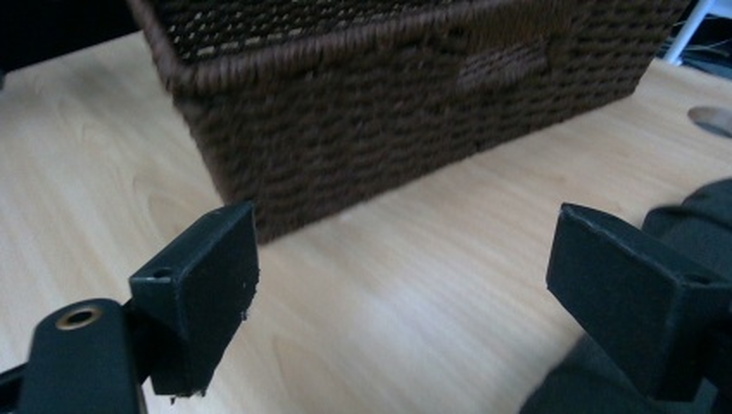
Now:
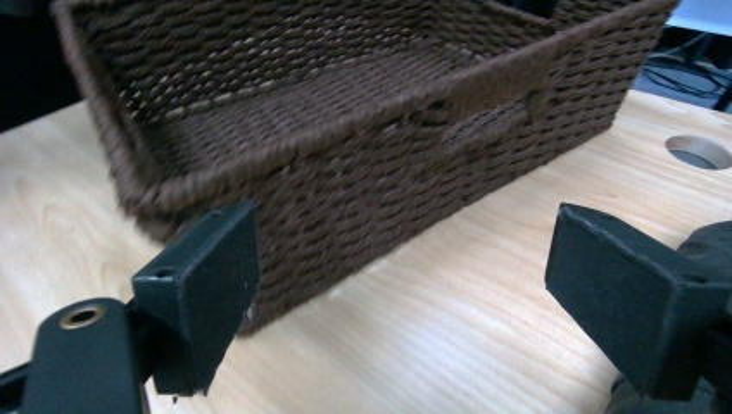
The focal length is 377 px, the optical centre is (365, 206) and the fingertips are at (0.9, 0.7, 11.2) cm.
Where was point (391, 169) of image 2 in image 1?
[407, 95]
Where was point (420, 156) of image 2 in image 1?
[437, 85]
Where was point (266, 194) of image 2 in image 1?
[290, 97]
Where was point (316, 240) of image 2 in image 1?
[332, 157]
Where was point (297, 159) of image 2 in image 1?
[321, 65]
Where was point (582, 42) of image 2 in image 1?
out of view
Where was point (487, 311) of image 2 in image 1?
[488, 244]
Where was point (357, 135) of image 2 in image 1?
[378, 49]
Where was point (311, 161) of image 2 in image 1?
[333, 70]
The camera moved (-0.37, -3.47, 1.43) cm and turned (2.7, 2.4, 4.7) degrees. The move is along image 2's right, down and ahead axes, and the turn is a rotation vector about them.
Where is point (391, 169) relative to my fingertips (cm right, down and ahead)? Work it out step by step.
Match in image 1: (407, 95)
Lens distortion: small
Corrected for the turn = (407, 95) rotated by (-2.7, -2.4, -4.7) degrees = (382, 112)
Disparity in y = 112 - 169 = -57 px
Pixels from centre = 112 - 206 = -94 px
Depth = (focal length × move down - pixels from centre × move ahead) / disparity = (377 × (-3.47) - (-94) × 1.43) / (-57) = (-1308.19 - (-134.42)) / (-57) = -1173.77 / (-57) = 20.6 cm
Right of the camera = (x - centre x) × depth / focal length = (391 - 365) × 20.6 / 377 = 1.4 cm
Down from the camera = (y - centre y) × depth / focal length = (169 - 206) × 20.6 / 377 = -2.0 cm
Offset = (right, down, depth) - fingertips = (1.4, -2.0, 20.6) - (0.9, 0.7, 11.2) = (0.5, -2.7, 9.4) cm
Would the fingertips close on that exact spot? no
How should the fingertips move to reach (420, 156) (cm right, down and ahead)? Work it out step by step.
Match in image 1: (437, 85)
Lens distortion: small
Corrected for the turn = (437, 85) rotated by (-2.7, -2.4, -4.7) degrees = (411, 100)
Disparity in y = 100 - 156 = -56 px
Pixels from centre = 100 - 206 = -106 px
Depth = (focal length × move down - pixels from centre × move ahead) / disparity = (377 × (-3.47) - (-106) × 1.43) / (-56) = (-1308.19 - (-151.58)) / (-56) = -1156.61 / (-56) = 20.7 cm
Right of the camera = (x - centre x) × depth / focal length = (420 - 365) × 20.7 / 377 = 3.0 cm
Down from the camera = (y - centre y) × depth / focal length = (156 - 206) × 20.7 / 377 = -2.7 cm
Offset = (right, down, depth) - fingertips = (3.0, -2.7, 20.7) - (0.9, 0.7, 11.2) = (2.1, -3.4, 9.5) cm
Would the fingertips close on that exact spot? no
